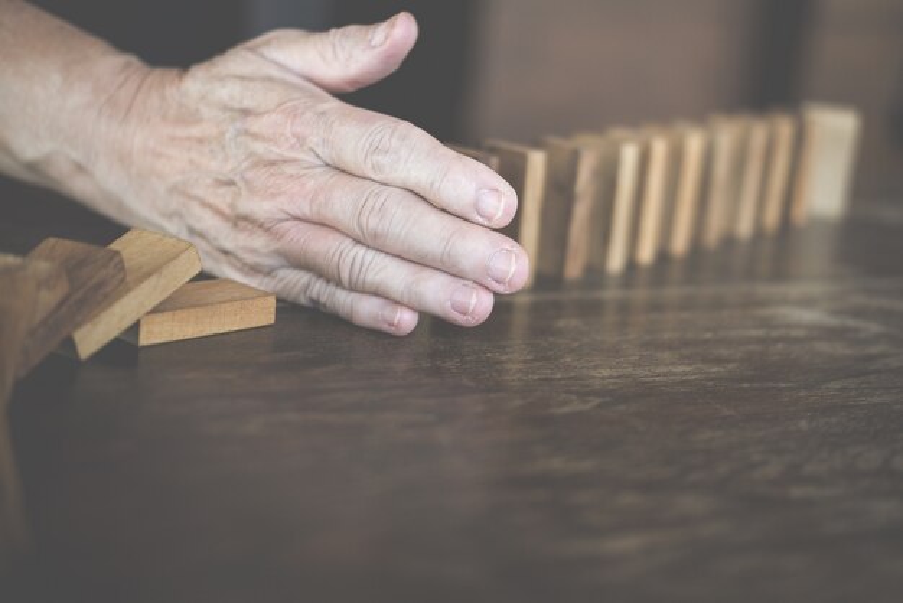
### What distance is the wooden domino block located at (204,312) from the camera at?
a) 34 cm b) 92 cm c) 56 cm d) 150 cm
c

